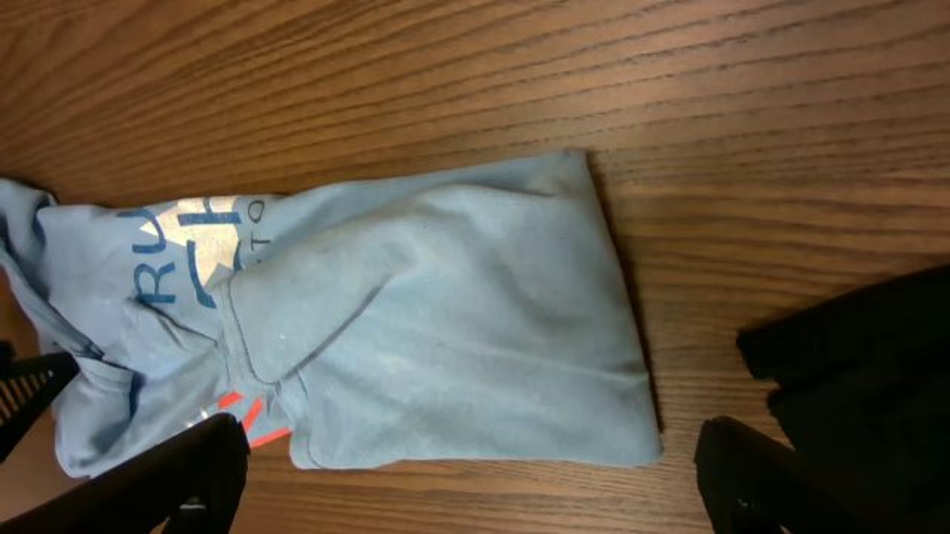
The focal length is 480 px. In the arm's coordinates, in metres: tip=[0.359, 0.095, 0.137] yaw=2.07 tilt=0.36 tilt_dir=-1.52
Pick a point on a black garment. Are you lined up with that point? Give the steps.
Black garment: at (855, 355)
Where the gripper would land: (566, 270)
Offset right in the image: about 0.117 m
Offset up in the image: about -0.026 m
Image right, in the arm's axes = (cos(yaw), sin(yaw)) = (cos(2.07), sin(2.07)) = (-0.479, 0.878)
Image up, in the arm's axes = (-sin(yaw), cos(yaw)) = (-0.878, -0.479)
Move = offset right * image right + offset up * image up = 0.117 * (-0.479, 0.878) + (-0.026) * (-0.878, -0.479) = (-0.033, 0.115) m
Target = tip + move = (0.359, 0.095) + (-0.033, 0.115) = (0.326, 0.210) m
Length of the move = sqrt((-0.033)^2 + 0.115^2) = 0.120 m
Lined up (within 0.02 m)? 0.120 >= 0.02, so no
